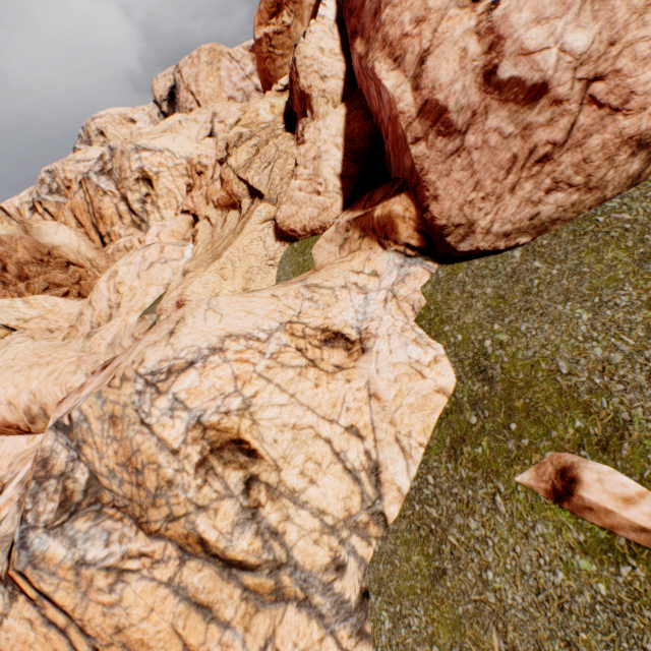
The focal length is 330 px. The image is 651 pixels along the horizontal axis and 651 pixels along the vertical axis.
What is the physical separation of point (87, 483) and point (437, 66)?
6.37m

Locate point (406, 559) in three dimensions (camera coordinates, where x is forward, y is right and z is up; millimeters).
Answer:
(3455, 858, -2489)

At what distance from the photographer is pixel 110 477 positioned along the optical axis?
3559mm

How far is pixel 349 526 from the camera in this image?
3.68 m

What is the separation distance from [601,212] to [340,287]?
3.12 m

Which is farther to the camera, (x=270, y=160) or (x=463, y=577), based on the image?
(x=270, y=160)

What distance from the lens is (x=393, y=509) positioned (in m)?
3.71

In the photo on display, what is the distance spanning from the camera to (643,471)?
2.58m

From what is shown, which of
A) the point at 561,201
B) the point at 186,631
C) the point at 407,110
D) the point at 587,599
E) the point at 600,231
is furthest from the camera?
the point at 407,110

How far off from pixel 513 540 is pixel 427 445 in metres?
1.13

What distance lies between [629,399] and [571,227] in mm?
1955

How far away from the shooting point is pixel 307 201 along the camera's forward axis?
6.29 metres

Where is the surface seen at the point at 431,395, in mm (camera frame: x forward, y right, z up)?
(3861, 1261, -827)

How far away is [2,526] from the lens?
3.96 m

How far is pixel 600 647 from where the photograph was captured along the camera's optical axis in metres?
2.48

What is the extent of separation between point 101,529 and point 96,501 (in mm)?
324

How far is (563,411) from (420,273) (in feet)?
7.93

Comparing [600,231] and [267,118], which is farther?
[267,118]

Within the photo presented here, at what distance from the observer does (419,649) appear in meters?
3.09

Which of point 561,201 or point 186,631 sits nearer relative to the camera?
point 186,631

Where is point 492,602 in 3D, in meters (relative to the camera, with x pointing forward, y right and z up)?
(2.89, 1.49, -2.46)

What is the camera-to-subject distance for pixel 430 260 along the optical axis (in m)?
4.66

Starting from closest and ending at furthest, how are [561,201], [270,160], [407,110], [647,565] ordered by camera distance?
[647,565] → [561,201] → [407,110] → [270,160]
